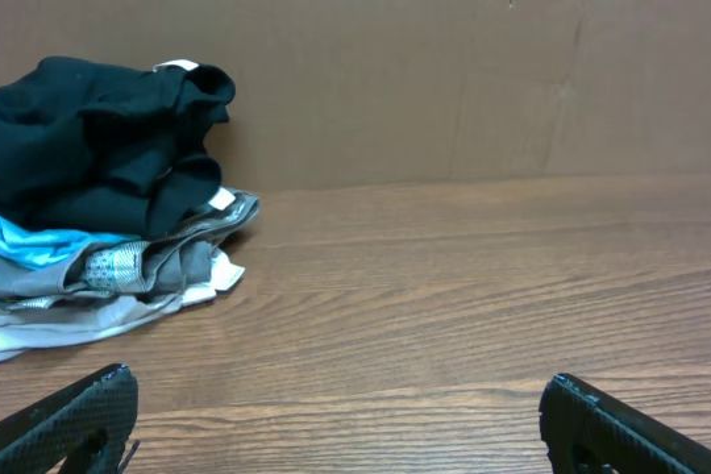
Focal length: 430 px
how far is the hand from the black garment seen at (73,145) at the finger tips
Reply in plain English.
Answer: The separation between the fingertips and the black garment measures 30.2 centimetres.
